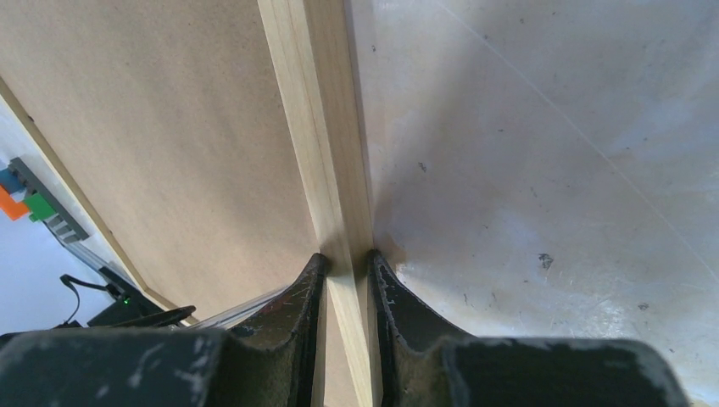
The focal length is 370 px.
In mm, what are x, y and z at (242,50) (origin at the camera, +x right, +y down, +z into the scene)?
(-40, -52, 123)

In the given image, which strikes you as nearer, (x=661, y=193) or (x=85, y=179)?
(x=661, y=193)

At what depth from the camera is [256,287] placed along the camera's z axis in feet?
0.785

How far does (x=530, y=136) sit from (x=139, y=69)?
0.171 m

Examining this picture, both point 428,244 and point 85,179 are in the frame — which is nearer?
point 428,244

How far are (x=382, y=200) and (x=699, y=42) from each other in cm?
8.7

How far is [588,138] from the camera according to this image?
0.263 feet

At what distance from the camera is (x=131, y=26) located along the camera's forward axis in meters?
0.152

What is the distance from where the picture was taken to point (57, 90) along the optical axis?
247mm

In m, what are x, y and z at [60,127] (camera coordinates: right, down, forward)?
(-0.238, -0.062, 0.288)

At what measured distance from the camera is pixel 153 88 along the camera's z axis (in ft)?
0.562

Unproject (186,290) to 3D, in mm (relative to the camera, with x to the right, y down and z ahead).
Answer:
(-164, 80, 346)

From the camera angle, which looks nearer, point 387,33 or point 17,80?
point 387,33

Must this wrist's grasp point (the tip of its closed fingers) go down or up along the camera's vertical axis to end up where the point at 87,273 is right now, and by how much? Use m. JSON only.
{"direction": "down", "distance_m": 0.102}

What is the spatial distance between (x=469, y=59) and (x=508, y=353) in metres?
0.071

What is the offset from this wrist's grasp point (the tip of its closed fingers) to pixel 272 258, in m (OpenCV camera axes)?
(-0.044, 0.008, 0.053)

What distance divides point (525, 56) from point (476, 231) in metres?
0.053

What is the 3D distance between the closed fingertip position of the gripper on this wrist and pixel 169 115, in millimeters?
113

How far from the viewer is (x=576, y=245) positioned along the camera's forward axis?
0.097m

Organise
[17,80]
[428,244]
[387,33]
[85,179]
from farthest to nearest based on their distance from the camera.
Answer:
1. [85,179]
2. [17,80]
3. [428,244]
4. [387,33]

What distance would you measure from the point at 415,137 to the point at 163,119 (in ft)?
0.459

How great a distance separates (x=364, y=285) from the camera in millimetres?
151

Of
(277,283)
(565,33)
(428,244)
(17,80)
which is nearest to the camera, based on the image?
(565,33)

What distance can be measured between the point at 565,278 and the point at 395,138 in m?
0.064

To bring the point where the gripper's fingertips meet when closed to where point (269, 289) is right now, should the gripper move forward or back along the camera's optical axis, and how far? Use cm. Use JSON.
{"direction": "forward", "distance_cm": 8.1}

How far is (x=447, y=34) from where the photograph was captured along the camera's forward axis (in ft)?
0.277

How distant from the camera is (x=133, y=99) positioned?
0.621 ft
